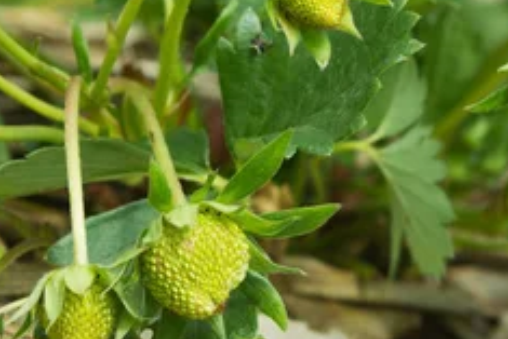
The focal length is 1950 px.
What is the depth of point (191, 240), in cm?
35.9
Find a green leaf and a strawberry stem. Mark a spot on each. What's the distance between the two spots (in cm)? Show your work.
Green leaf: pixel (94, 165), depth ≈ 40.1 cm
Strawberry stem: pixel (74, 165), depth ≈ 37.8 cm
Offset in the image plane ≈ 0.3 cm
Depth offset = 40.1 − 37.8 = 2.3 cm
Straight-line distance = √(offset in the image plane² + depth offset²) = √(0.3² + 2.3²) = 2.3 cm
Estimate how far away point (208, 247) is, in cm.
35.9
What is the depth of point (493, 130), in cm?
52.3
